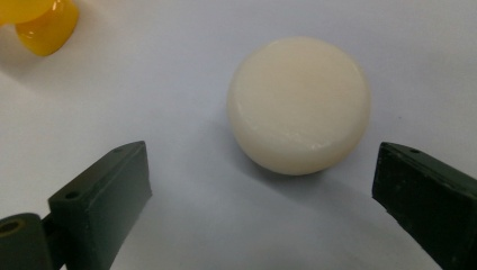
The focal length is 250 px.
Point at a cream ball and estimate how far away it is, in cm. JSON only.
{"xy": [298, 104], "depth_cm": 10.4}
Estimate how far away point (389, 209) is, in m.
0.08
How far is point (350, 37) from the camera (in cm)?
15.6
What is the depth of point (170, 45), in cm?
16.9
